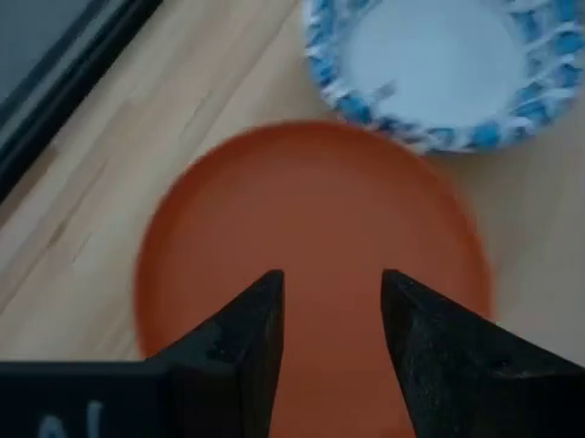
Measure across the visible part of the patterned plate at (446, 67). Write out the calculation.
Actual size ≈ 17.0 cm
Edge pixels: (312, 76), (583, 76)
Size in pixels = 583 - 312 = 271 px
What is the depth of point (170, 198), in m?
0.233
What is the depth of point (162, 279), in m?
0.232
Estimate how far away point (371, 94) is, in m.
0.295
